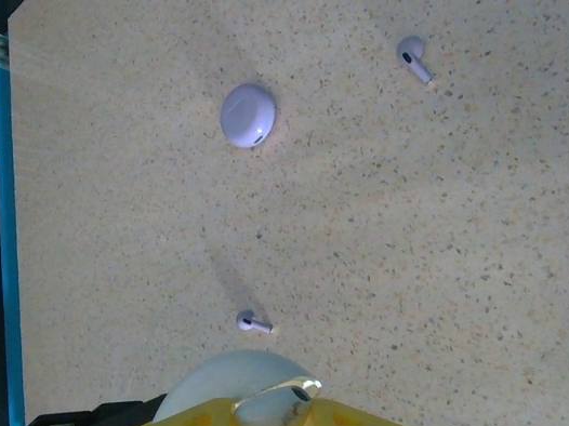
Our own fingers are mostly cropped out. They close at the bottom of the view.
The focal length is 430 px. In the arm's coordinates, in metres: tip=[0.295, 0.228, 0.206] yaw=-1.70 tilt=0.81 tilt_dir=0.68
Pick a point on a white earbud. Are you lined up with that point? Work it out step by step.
White earbud: pixel (270, 416)
Spot straight below the gripper: (271, 421)
Offset right in the image ≈ 0.003 m
Offset up in the image ≈ 0.002 m
Image right, in the arm's axes = (cos(yaw), sin(yaw)) = (cos(-1.70), sin(-1.70)) = (-0.129, -0.992)
Image up, in the arm's axes = (-sin(yaw), cos(yaw)) = (0.992, -0.129)
Move = offset right × image right + offset up × image up = 0.003 × (-0.129, -0.992) + 0.002 × (0.992, -0.129) = (0.002, -0.003) m
Goal = tip + move = (0.295, 0.228) + (0.002, -0.003) = (0.297, 0.225) m
Length of the move = √(0.002² + (-0.003)²) = 0.004 m
Lined up (within 0.02 m)? 0.004 < 0.02, so yes
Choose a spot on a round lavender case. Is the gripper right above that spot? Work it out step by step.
Round lavender case: pixel (248, 115)
Spot straight below the gripper: (271, 421)
Offset right in the image ≈ -0.150 m
Offset up in the image ≈ 0.166 m
Image right, in the arm's axes = (cos(yaw), sin(yaw)) = (cos(-1.70), sin(-1.70)) = (-0.129, -0.992)
Image up, in the arm's axes = (-sin(yaw), cos(yaw)) = (0.992, -0.129)
Move = offset right × image right + offset up × image up = -0.150 × (-0.129, -0.992) + 0.166 × (0.992, -0.129) = (0.184, 0.127) m
Goal = tip + move = (0.295, 0.228) + (0.184, 0.127) = (0.479, 0.355) m
Length of the move = √(0.184² + 0.127²) = 0.224 m
Lined up (within 0.02 m)? 0.224 ≥ 0.02, so no
